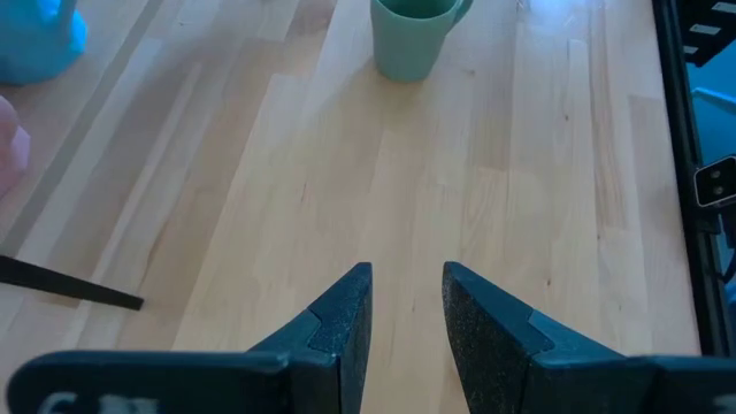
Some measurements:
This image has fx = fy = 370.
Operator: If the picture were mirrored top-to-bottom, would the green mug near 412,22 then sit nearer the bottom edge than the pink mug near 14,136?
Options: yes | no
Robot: yes
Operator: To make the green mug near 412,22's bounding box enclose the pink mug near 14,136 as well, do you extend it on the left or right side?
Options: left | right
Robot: left
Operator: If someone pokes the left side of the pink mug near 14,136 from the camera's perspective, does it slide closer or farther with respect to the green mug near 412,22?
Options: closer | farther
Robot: closer
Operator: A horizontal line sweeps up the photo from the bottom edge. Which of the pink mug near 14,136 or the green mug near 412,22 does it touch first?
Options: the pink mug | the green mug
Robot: the pink mug
